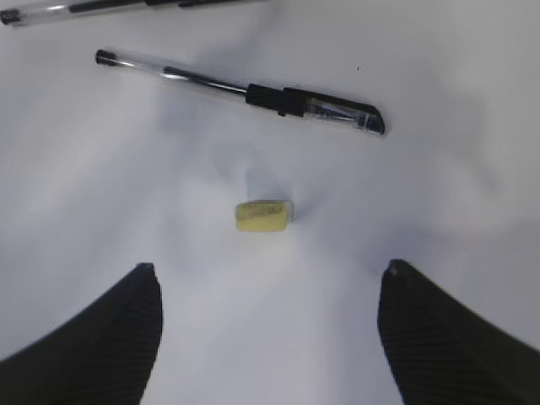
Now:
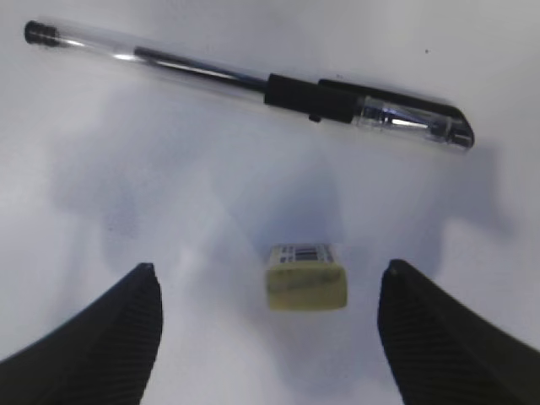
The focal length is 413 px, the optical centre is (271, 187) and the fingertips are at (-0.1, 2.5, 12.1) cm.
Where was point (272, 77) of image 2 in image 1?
[251, 85]
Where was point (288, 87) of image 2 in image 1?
[261, 92]
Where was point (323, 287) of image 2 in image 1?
[271, 216]
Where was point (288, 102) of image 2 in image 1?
[260, 102]
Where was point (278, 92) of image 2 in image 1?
[254, 95]
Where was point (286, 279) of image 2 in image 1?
[248, 210]
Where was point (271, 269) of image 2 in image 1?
[239, 204]
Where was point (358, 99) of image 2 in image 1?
[306, 100]
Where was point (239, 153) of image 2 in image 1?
[229, 137]
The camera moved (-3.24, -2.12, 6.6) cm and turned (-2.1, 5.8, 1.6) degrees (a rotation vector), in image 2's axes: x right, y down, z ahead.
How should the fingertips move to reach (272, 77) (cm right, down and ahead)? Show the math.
Match in image 1: (251, 85)
Lens distortion: small
Corrected for the turn = (251, 85) rotated by (2.1, -5.8, -1.6) degrees = (205, 69)
Disparity in x = 205 - 272 = -67 px
Pixels from centre = 205 - 271 = -66 px
Depth = (focal length × move right - pixels from centre × move ahead) / disparity = (413 × (-3.24) - (-66) × 6.6) / (-67) = (-1338.12 - (-435.6)) / (-67) = -902.52 / (-67) = 13.5 cm
Right of the camera = (x - centre x) × depth / focal length = (272 - 271) × 13.5 / 413 = 0.0 cm
Down from the camera = (y - centre y) × depth / focal length = (77 - 187) × 13.5 / 413 = -3.6 cm
From the fingertips = (right, down, depth) - fingertips = (0.0, -3.6, 13.5) - (-0.1, 2.5, 12.1) = (0.1, -6.1, 1.4) cm
Between the fingers? no
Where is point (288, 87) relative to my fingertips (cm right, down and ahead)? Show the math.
Match in image 1: (261, 92)
Lens distortion: small
Corrected for the turn = (261, 92) rotated by (2.1, -5.8, -1.6) degrees = (216, 76)
Disparity in x = 216 - 288 = -72 px
Pixels from centre = 216 - 271 = -55 px
Depth = (focal length × move right - pixels from centre × move ahead) / disparity = (413 × (-3.24) - (-55) × 6.6) / (-72) = (-1338.12 - (-363)) / (-72) = -975.12 / (-72) = 13.5 cm
Right of the camera = (x - centre x) × depth / focal length = (288 - 271) × 13.5 / 413 = 0.6 cm
Down from the camera = (y - centre y) × depth / focal length = (87 - 187) × 13.5 / 413 = -3.3 cm
From the fingertips = (right, down, depth) - fingertips = (0.6, -3.3, 13.5) - (-0.1, 2.5, 12.1) = (0.7, -5.8, 1.4) cm
Between the fingers? no
